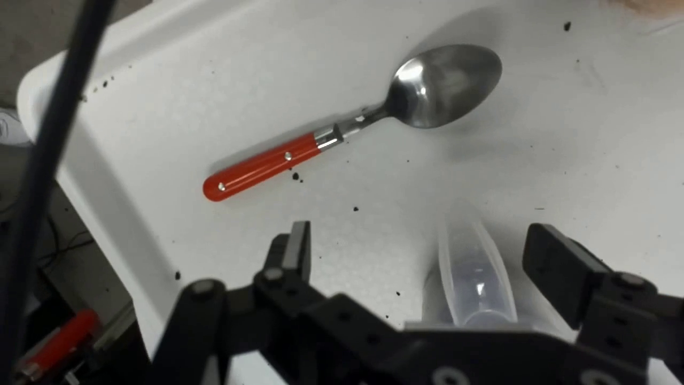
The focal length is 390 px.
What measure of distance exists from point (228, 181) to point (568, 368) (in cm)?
21.9

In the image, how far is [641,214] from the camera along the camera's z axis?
0.236 m

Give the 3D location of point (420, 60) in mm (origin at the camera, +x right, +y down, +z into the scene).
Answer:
(43, -73, 216)

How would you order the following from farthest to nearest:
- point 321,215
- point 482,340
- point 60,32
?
1. point 60,32
2. point 321,215
3. point 482,340

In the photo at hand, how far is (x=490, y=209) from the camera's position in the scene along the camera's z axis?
24.8 cm

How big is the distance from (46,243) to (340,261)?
1.444 metres

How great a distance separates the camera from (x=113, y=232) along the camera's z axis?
278 millimetres

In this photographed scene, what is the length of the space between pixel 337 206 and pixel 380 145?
51mm

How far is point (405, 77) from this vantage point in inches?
8.73

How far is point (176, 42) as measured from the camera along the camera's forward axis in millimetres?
242

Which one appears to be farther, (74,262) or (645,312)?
(74,262)

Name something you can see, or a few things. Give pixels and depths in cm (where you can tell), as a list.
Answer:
- red-handled spoon [446,88]: 21.5 cm
- translucent jar [478,284]
- white tray [113,208]: 28.0 cm

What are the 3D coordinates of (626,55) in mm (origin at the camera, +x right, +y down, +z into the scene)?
(154, -75, 212)

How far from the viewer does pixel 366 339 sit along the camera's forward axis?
0.084 metres

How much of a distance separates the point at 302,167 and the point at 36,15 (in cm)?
123.0

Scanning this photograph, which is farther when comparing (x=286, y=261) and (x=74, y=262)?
(x=74, y=262)

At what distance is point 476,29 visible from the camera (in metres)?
0.217

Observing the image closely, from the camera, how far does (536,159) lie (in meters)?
0.235
